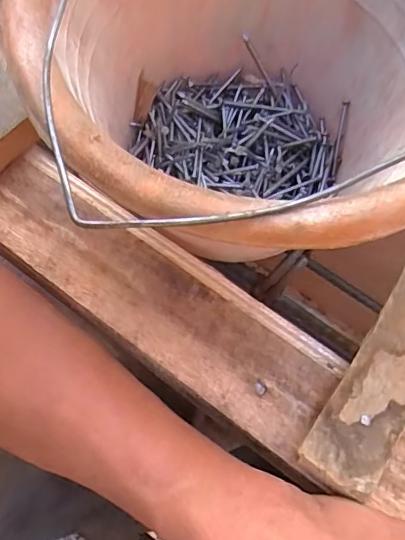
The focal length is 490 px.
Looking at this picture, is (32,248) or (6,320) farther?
(32,248)

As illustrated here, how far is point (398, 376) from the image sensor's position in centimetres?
26.7

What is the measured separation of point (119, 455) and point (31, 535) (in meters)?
0.278

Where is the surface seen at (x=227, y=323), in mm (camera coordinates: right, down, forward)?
(14, 31, 288)

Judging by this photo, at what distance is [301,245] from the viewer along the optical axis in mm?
199

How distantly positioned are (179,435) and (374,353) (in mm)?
114

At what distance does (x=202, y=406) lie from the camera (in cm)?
27.0

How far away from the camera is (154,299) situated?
28.9 cm

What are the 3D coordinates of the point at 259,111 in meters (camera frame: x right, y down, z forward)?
(0.042, -0.120, 0.371)

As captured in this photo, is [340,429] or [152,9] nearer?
[340,429]

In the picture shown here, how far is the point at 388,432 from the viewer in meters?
0.253

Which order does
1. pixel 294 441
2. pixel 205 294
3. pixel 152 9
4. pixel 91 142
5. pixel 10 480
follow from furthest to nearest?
1. pixel 10 480
2. pixel 152 9
3. pixel 205 294
4. pixel 294 441
5. pixel 91 142

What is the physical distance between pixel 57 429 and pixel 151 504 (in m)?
0.058

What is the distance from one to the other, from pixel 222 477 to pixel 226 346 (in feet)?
0.243

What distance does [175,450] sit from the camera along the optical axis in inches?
9.32

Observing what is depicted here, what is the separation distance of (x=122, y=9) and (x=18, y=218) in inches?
5.99

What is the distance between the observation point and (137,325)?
281mm

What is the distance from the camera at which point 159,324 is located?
283 millimetres

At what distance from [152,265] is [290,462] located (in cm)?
13.4

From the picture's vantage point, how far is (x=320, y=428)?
0.250 meters

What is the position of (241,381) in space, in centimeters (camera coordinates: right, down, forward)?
(2.1, 6.2, 27.4)

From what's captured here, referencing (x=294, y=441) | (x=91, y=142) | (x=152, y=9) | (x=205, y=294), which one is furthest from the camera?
(x=152, y=9)

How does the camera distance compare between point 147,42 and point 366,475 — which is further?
point 147,42
